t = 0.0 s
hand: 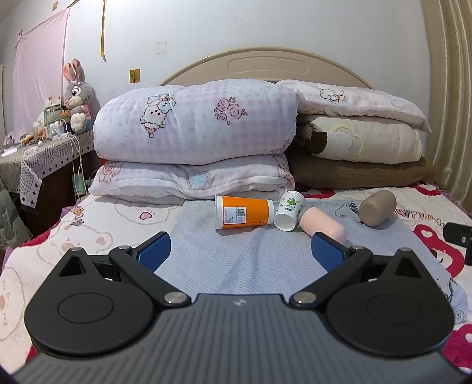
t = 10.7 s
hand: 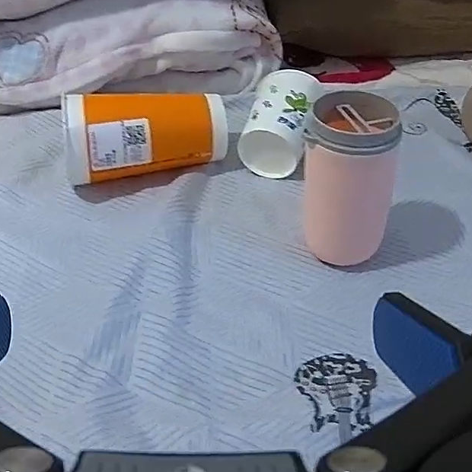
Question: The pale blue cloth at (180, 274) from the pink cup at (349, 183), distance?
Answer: Approximately 13.7 cm.

